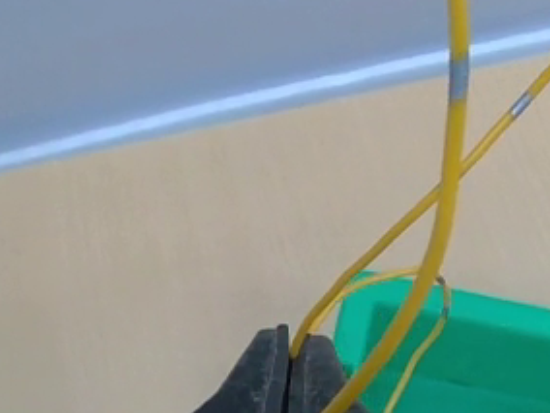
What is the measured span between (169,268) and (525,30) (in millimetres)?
207

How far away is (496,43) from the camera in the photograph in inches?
14.64

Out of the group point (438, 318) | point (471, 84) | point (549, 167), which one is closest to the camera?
point (438, 318)

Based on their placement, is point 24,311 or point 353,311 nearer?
point 353,311

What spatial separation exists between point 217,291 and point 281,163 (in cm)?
6.7

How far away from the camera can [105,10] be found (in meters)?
0.306

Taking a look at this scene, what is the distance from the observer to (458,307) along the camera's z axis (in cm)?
23.1

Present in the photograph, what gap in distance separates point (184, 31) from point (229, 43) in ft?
0.071

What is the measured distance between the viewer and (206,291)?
325 mm

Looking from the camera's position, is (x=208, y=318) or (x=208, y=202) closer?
(x=208, y=318)

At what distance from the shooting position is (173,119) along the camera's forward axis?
366mm

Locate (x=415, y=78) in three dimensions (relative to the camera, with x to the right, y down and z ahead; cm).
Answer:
(6.8, -6.1, 36.7)

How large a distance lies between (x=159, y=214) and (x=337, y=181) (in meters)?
0.081

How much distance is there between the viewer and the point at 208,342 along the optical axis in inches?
12.37

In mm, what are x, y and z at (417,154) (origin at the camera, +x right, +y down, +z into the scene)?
(66, -24, 348)

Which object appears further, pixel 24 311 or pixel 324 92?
pixel 324 92

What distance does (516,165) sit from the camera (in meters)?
0.342

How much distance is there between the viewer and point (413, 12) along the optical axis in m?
0.344

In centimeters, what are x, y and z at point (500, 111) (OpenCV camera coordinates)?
(10.7, -4.4, 35.5)

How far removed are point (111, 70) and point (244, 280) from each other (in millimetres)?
107

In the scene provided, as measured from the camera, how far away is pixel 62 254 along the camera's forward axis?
0.338 meters

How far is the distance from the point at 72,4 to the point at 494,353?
0.203 metres

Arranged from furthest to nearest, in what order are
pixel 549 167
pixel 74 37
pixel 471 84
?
pixel 471 84 → pixel 549 167 → pixel 74 37
